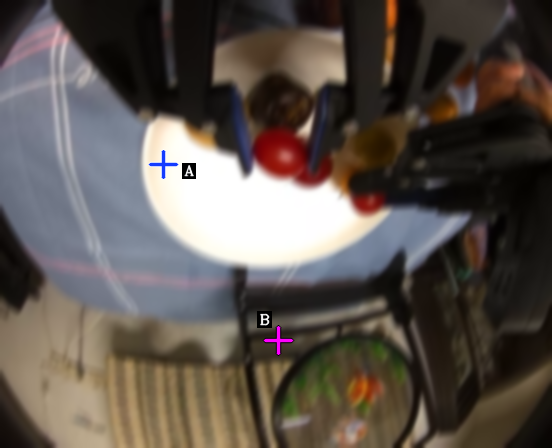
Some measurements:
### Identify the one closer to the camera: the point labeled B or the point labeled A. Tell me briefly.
It looks like the point labeled A is nearer.

